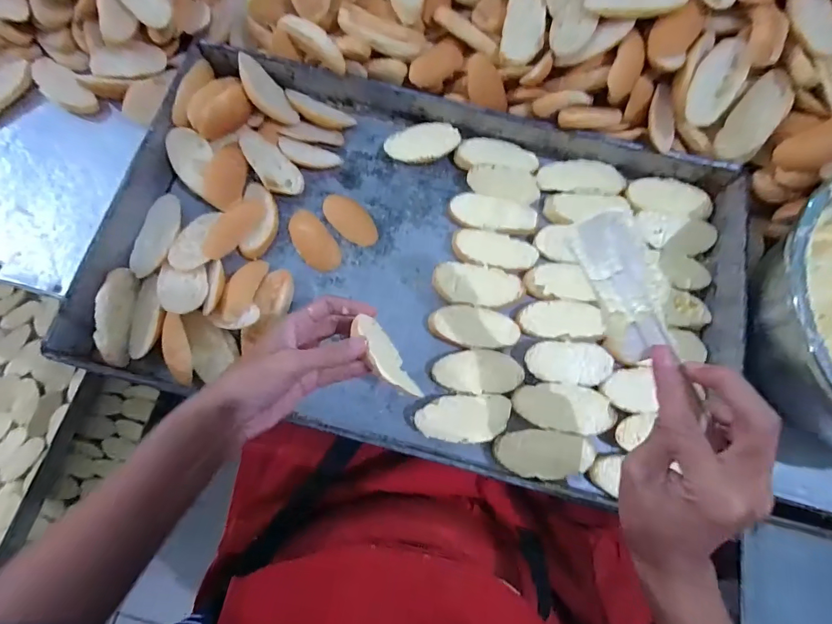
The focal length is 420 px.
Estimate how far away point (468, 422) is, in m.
0.393
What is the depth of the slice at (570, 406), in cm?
40.8
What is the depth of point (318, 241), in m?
0.453
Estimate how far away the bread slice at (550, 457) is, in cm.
39.8
